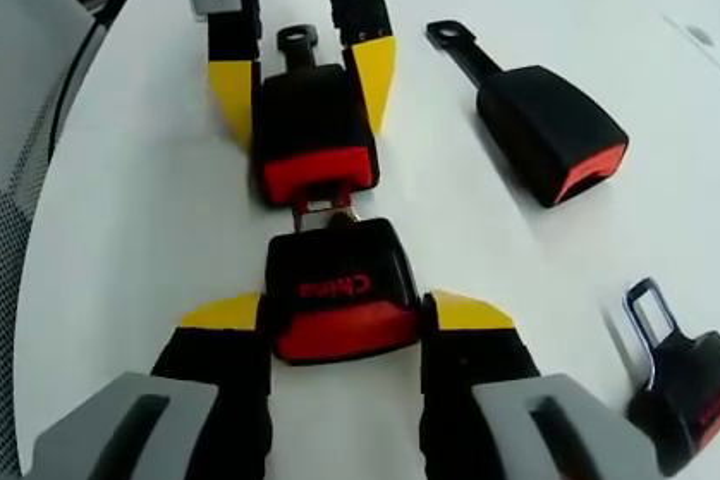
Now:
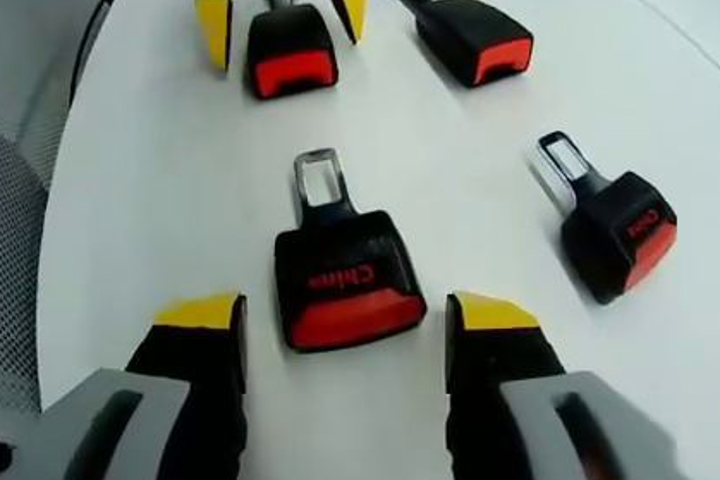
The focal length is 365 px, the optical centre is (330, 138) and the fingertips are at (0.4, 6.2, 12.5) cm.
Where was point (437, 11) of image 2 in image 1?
[506, 90]
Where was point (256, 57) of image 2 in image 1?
[264, 155]
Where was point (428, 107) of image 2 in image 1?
[492, 235]
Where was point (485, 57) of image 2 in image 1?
[574, 173]
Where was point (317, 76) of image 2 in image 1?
[350, 178]
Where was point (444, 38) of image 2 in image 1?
[515, 130]
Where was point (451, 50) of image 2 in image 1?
[524, 150]
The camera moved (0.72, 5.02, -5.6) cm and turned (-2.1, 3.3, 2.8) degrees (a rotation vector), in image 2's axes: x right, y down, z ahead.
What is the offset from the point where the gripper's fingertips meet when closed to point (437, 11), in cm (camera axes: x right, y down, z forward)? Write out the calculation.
Same point in image 1: (506, 90)
Lens distortion: too large to triangulate
Depth by eye: about 22.7 cm
Right of the camera: about 7.1 cm
Down from the camera: about -8.5 cm
Offset = (right, down, depth) - fingertips = (7.1, -8.5, 22.7) - (0.4, 6.2, 12.5) = (6.7, -14.7, 10.2) cm
If I closed now, would that point be between the fingertips? no
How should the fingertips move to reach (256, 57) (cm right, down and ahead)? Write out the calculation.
Same point in image 1: (264, 155)
Lens distortion: small
With the camera's turn undone = (264, 155) rotated by (2.1, -3.3, -2.8) degrees = (243, 145)
Shift in y = 145 - 57 = 88 px
Pixels from centre = 145 - 138 = 7 px
Depth = (focal length * move down - pixels from centre * move ahead) / shift = (365 * 5.02 - 7 * (-5.6)) / 88 = (1832.3 - (-39.2)) / 88 = 1871.5 / 88 = 21.3 cm
Right of the camera = (x - centre x) * depth / focal length = (256 - 330) * 21.3 / 365 = -4.3 cm
Down from the camera = (y - centre y) * depth / focal length = (57 - 138) * 21.3 / 365 = -4.7 cm
Offset = (right, down, depth) - fingertips = (-4.3, -4.7, 21.3) - (0.4, 6.2, 12.5) = (-4.7, -10.9, 8.8) cm
If I closed now, would that point be between the fingertips? no
